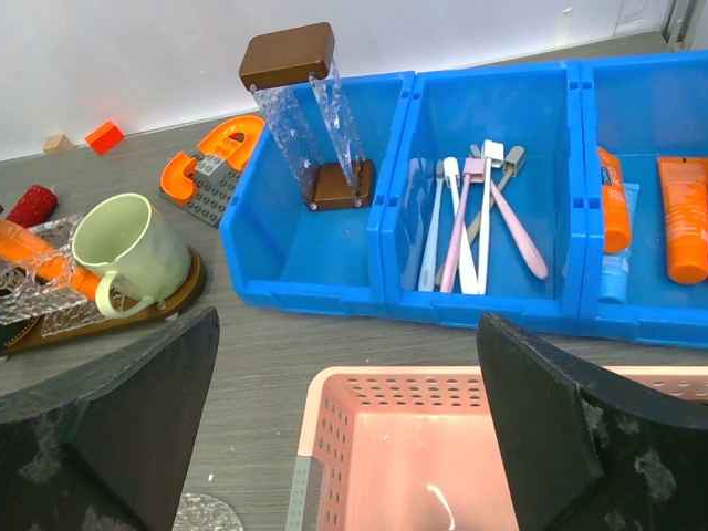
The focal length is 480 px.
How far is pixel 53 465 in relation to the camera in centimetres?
7.0

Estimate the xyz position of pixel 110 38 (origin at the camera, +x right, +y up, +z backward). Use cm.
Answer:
(-33.7, 31.4, -65.6)

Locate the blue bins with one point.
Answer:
(501,311)

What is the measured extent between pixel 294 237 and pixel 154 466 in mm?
452

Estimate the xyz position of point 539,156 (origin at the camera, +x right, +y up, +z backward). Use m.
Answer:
(0.202, 0.119, -0.520)

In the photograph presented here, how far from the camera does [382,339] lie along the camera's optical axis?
1.495 ft

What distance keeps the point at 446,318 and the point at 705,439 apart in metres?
0.367

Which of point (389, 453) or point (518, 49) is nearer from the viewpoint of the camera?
point (389, 453)

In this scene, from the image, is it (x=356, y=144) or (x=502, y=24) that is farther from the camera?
(x=502, y=24)

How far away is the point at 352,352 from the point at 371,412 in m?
0.064

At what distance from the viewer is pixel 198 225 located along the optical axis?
607mm

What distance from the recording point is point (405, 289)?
0.424 metres

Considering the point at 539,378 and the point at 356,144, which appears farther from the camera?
the point at 356,144

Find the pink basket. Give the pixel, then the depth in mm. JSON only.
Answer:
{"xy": [424, 443], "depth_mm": 391}

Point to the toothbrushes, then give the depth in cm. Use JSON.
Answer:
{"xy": [458, 236], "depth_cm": 46.2}

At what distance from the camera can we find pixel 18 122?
2.554 feet

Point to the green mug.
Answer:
(131, 249)

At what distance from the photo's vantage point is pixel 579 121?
397mm

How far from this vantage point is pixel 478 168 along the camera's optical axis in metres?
0.505

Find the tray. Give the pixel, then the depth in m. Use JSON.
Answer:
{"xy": [190, 283], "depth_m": 0.517}

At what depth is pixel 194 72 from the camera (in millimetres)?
695

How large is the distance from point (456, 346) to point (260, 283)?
19.2cm
